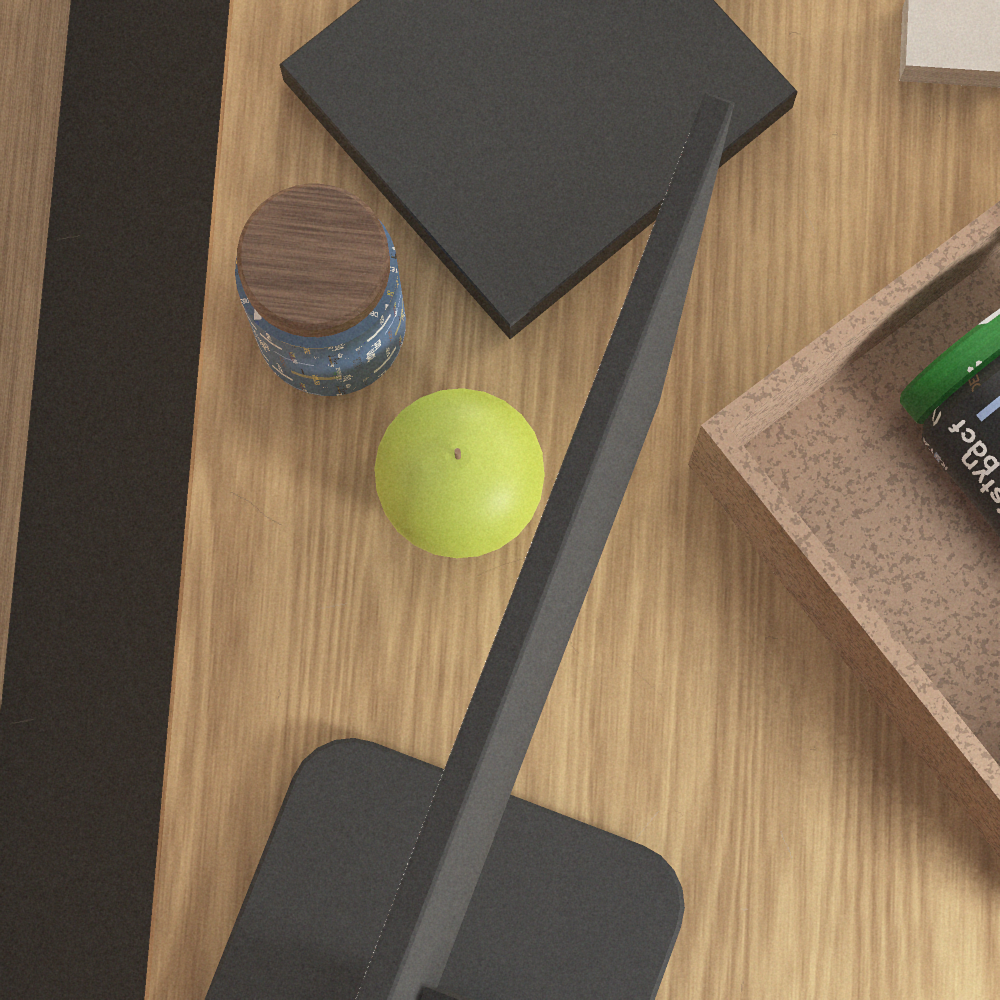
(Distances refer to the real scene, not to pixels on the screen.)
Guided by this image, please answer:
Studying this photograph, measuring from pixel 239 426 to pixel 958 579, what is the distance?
0.310 metres

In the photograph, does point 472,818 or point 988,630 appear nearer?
point 472,818

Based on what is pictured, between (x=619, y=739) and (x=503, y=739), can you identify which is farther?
(x=619, y=739)

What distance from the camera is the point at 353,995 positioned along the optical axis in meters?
1.013

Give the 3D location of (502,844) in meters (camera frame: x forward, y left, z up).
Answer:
(1.024, -0.001, -0.141)

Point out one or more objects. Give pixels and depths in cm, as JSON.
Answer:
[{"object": "box", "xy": [529, 124], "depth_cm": 107.2}]

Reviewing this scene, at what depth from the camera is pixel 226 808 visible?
40.85 inches

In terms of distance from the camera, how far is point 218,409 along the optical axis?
3.512 feet

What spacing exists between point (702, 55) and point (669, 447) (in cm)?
17.0

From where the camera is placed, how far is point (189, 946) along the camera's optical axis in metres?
1.027

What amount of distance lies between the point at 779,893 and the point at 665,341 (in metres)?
0.331

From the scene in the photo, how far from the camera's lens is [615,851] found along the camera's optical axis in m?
1.023

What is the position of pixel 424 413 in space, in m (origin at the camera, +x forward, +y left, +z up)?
(1.012, 0.030, 0.035)

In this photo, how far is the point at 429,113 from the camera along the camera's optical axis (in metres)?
1.073

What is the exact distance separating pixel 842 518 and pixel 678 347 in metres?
0.101

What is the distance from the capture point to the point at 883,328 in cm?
104.0

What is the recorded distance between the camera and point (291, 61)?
107.8 centimetres

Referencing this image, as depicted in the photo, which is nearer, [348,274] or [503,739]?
[503,739]
